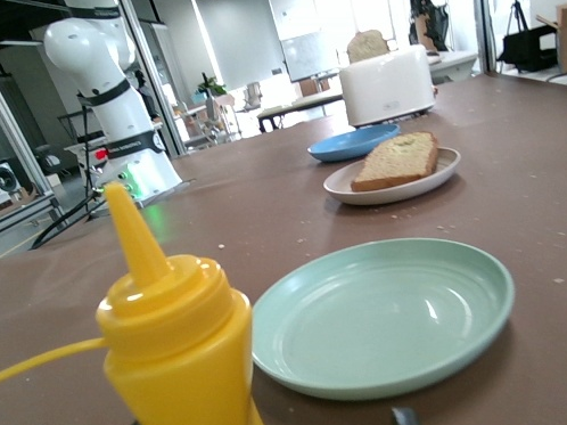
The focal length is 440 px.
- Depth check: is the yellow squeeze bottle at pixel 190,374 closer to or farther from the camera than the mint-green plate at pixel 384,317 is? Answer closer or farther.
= closer
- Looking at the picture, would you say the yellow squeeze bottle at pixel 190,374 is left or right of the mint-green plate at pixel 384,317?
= left
